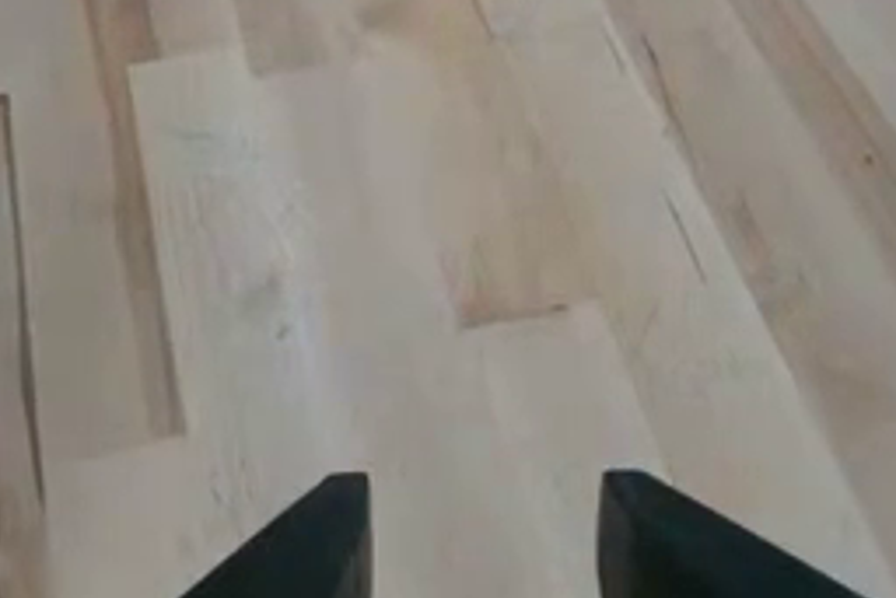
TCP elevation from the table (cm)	20
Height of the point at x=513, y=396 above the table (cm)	0
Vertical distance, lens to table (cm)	30
